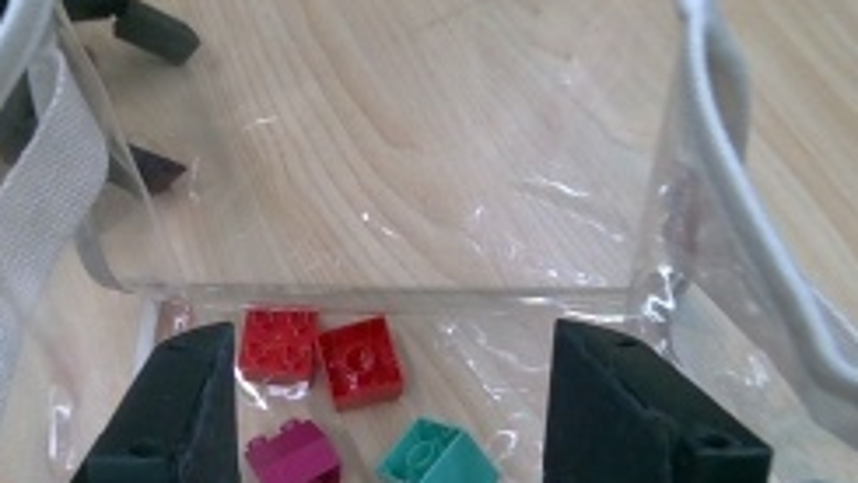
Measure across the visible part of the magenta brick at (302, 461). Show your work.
True size ≈ 3.0 cm
Edges: (261, 482), (330, 448)
Size in the image = sqrt((330 - 261)^2 + (482 - 448)^2) = 77 px
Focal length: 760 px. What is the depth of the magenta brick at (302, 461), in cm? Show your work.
Distance from the camera = focal length * true size / size in the image = 760 * 3.0 / 77 = 29.6 cm
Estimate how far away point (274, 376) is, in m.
0.33
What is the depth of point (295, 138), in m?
0.39
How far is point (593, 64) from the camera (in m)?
0.39
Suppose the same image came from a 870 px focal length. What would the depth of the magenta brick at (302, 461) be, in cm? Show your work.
Distance from the camera = focal length * true size / size in the image = 870 * 3.0 / 77 = 33.9 cm
